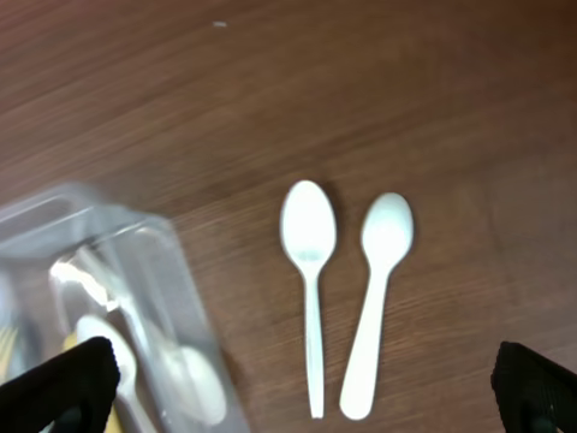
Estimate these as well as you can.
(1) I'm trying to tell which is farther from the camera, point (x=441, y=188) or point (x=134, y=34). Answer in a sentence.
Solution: Comparing point (x=134, y=34) and point (x=441, y=188), the more distant object is point (x=134, y=34).
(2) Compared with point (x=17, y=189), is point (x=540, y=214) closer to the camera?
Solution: Yep.
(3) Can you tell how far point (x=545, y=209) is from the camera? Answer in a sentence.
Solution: The picture puts point (x=545, y=209) at a depth of 26.1 cm.
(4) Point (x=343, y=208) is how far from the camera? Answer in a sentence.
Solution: The picture puts point (x=343, y=208) at a depth of 28.3 cm.
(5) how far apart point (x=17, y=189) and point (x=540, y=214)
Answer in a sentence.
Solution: Measured in 3D, the distance from point (x=17, y=189) to point (x=540, y=214) is 40.1 cm.
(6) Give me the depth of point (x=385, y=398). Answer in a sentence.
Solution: Point (x=385, y=398) sits 27.1 cm from the camera.
